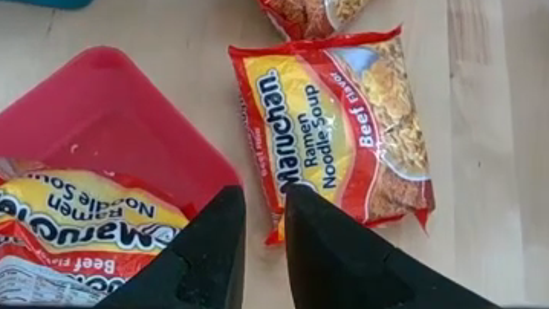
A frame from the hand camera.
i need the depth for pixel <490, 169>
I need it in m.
The depth is 0.373 m.

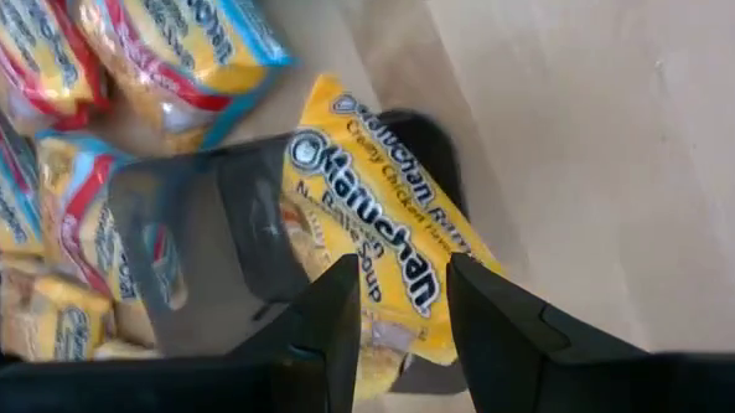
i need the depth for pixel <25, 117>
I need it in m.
The depth is 0.292 m.

